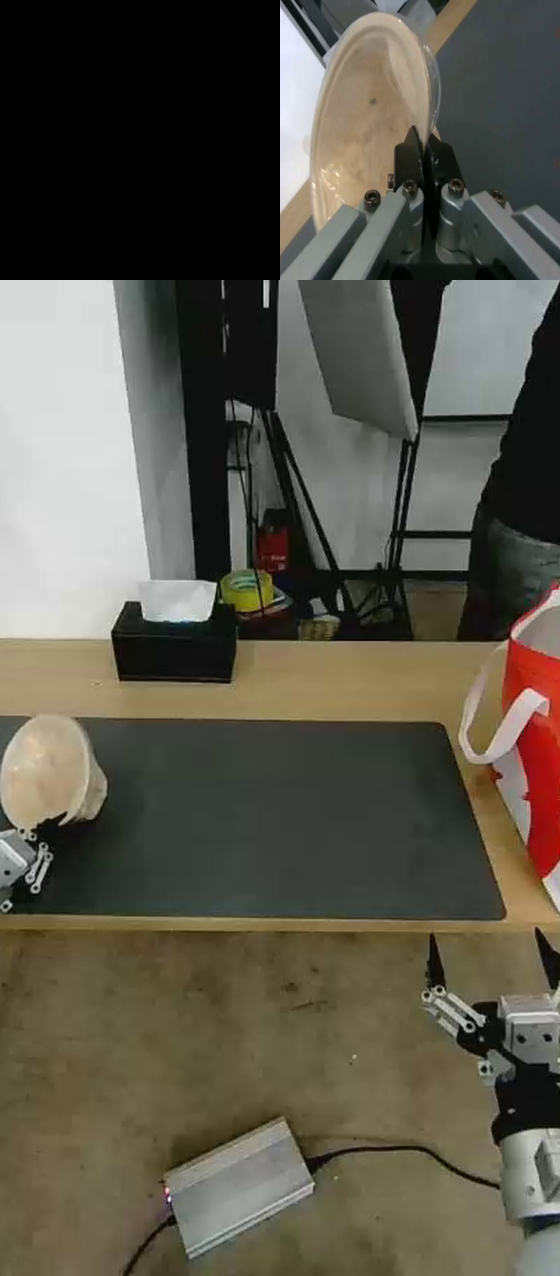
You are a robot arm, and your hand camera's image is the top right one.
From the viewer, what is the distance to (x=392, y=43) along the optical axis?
5.72 inches

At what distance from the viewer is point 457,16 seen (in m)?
0.525

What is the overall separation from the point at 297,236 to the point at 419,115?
1.141ft

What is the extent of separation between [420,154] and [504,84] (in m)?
0.150

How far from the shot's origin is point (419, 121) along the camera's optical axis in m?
0.136

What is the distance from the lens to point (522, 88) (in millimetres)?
200

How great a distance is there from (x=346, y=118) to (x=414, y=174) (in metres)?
0.114

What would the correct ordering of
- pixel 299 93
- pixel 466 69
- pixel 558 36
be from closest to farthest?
pixel 558 36 < pixel 466 69 < pixel 299 93

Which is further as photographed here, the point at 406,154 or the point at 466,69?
the point at 466,69

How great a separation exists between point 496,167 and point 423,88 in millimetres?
82

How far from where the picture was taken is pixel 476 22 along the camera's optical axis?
15.51 inches

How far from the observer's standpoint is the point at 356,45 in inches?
6.22

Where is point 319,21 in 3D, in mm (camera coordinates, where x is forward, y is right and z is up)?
(660, -365, 324)

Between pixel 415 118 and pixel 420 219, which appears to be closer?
pixel 420 219

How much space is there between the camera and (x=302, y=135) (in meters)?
0.559

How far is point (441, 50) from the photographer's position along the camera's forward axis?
430mm

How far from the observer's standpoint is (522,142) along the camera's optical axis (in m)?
0.162

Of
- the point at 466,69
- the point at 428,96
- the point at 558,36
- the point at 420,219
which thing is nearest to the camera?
the point at 420,219

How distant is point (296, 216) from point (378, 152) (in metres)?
0.377

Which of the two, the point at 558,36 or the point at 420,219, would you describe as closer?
the point at 420,219

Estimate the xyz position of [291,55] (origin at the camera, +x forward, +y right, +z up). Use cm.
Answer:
(52.4, -37.7, 18.7)

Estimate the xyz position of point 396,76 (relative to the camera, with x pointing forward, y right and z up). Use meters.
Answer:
(0.152, -0.019, 0.038)
